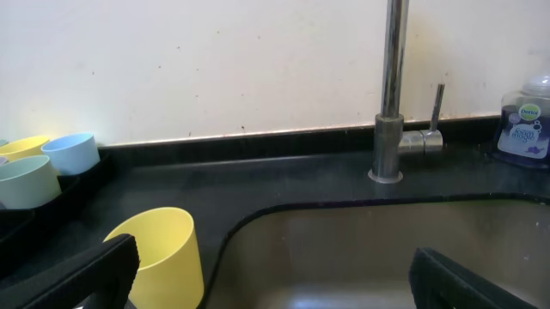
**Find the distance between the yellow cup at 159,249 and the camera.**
Roughly 277 millimeters.

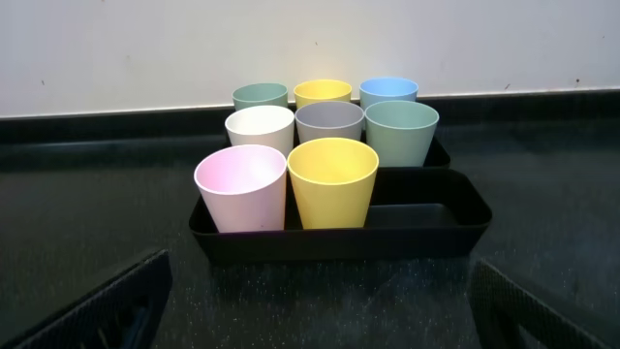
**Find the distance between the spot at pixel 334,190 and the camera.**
Roughly 235 millimeters.

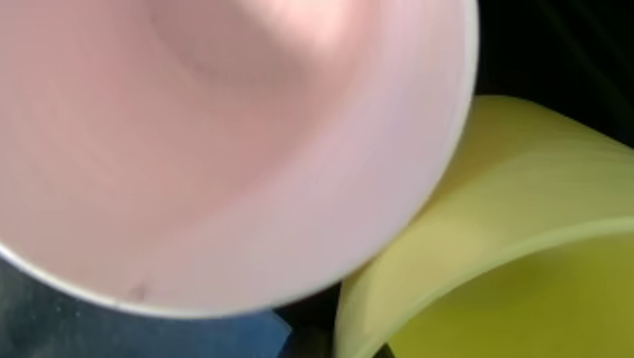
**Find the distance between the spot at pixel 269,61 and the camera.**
Roughly 131 millimeters.

